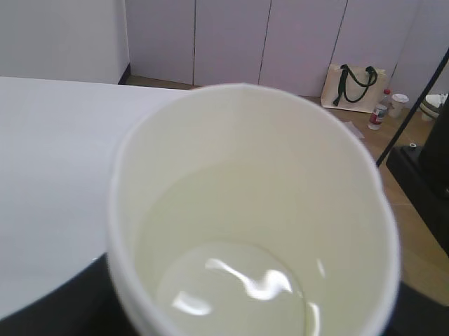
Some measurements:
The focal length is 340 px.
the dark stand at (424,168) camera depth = 1.0 feet
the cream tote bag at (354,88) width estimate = 1.2 feet
